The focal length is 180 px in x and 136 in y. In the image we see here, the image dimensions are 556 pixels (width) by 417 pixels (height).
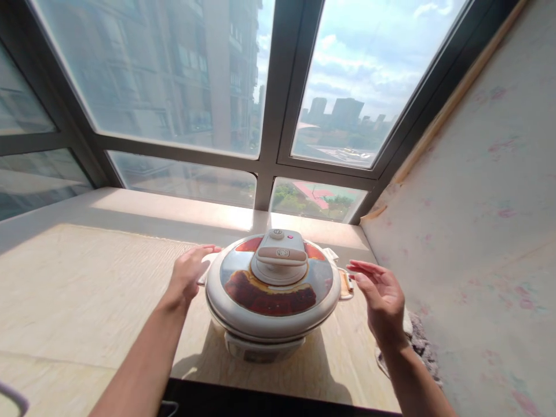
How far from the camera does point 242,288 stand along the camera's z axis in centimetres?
30.1

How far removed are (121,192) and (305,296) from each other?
1.119m

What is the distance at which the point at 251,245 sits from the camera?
398 mm

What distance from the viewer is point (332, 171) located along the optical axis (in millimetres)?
754

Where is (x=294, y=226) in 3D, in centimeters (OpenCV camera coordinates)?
(8.2, 11.5, 85.5)

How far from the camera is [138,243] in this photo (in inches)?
26.64

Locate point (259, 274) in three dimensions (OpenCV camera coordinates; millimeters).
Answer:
(-31, 154, 321)

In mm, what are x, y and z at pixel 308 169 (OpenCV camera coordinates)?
(134, -224, 772)

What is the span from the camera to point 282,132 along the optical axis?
27.07 inches

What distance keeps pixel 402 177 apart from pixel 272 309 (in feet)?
2.235

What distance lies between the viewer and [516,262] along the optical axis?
27.8 centimetres

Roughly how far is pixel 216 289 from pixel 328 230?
0.643m

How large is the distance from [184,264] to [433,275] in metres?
0.579

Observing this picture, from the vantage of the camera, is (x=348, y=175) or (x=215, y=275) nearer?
(x=215, y=275)

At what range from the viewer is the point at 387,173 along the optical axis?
2.375ft

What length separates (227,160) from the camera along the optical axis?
87.8cm

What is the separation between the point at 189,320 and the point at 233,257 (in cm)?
27.5

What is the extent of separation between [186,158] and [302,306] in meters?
1.638

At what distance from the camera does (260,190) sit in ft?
2.882
